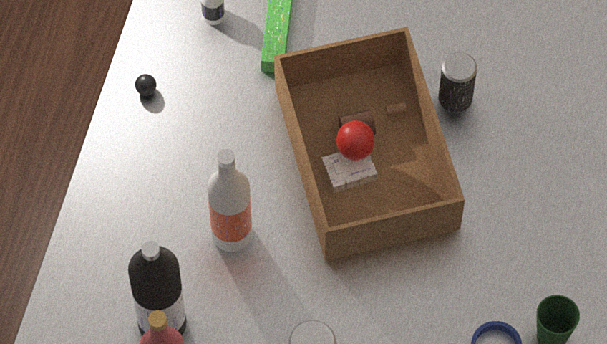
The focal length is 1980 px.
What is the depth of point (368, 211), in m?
3.682
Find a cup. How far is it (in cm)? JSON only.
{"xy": [556, 319], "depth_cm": 355.8}
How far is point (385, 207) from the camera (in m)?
3.687
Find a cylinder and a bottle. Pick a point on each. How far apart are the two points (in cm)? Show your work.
Cylinder: at (396, 109), depth ≈ 376.4 cm
Bottle: at (157, 286), depth ≈ 334.9 cm
Difference across the image ≈ 52.8 cm
Depth difference = 376.4 − 334.9 = 41.5 cm
Straight-line distance = √(difference across the image² + depth difference²) = √(52.8² + 41.5²) = 67.2 cm
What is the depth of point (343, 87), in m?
3.808
